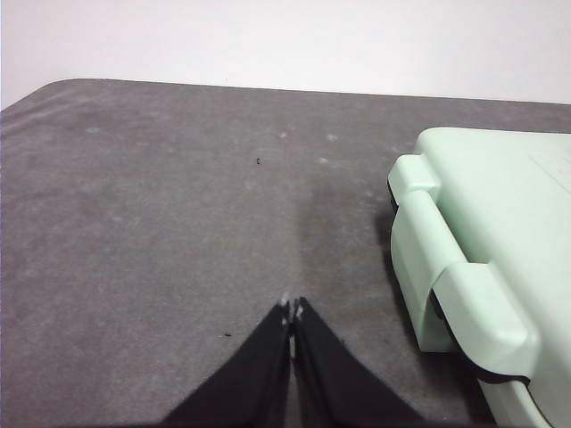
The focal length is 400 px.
| distance to the spot at pixel (18,169) minus distance to the spot at pixel (70,276) | 11.7 cm |
| camera range to the spot at pixel (25,28) | 61.8 cm |
| 3D dist the spot at pixel (197,415) to the spot at pixel (362,179) | 38.3 cm |
